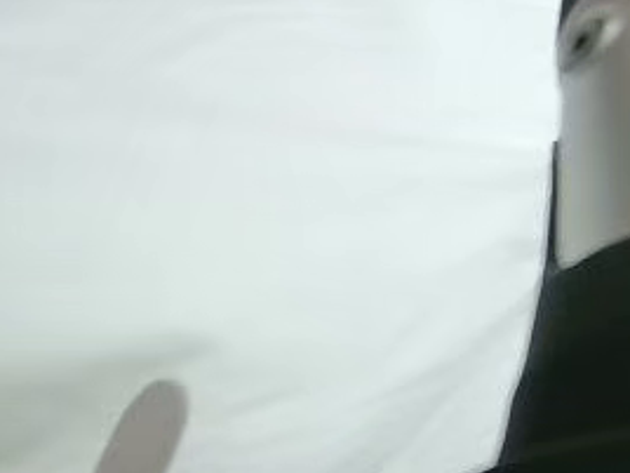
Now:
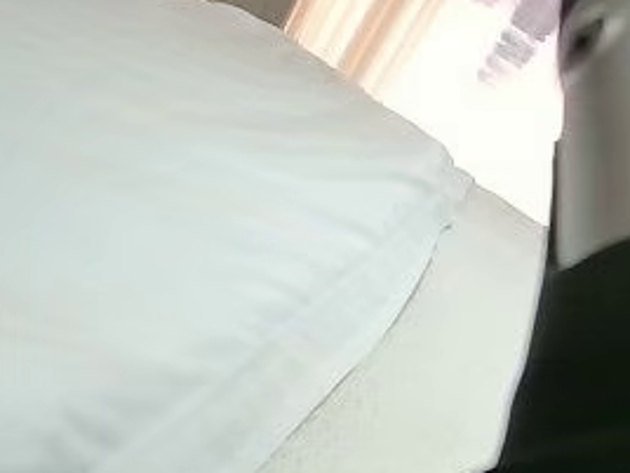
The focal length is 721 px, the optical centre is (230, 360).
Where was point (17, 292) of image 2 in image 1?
[306, 30]
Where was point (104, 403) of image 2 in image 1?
[416, 153]
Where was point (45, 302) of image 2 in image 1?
[334, 41]
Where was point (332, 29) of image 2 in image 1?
out of view
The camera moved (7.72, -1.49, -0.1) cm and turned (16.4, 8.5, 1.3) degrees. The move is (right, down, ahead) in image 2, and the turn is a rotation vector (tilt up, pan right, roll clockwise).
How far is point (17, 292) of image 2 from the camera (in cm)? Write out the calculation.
Same point in image 1: (306, 30)
Lens distortion: small
With the camera's turn undone = (306, 30) rotated by (-16.4, -8.5, -1.3) degrees = (192, 257)
Disparity in x = 192 - 17 = 175 px
Pixels from centre = 192 - 230 = -38 px
Depth = (focal length * move right - pixels from centre * move ahead) / disparity = (721 * 7.72 - (-38) * (-0.1)) / 175 = (5566.12 - 3.8) / 175 = 5562.32 / 175 = 31.8 cm
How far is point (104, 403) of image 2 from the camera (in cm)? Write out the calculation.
Same point in image 1: (416, 153)
Lens distortion: small
With the camera's turn undone = (416, 153) rotated by (-16.4, -8.5, -1.3) degrees = (298, 365)
Disparity in x = 298 - 104 = 194 px
Pixels from centre = 298 - 230 = 68 px
Depth = (focal length * move right - pixels from centre * move ahead) / disparity = (721 * 7.72 - 68 * (-0.1)) / 194 = (5566.12 - (-6.8)) / 194 = 5572.92 / 194 = 28.7 cm
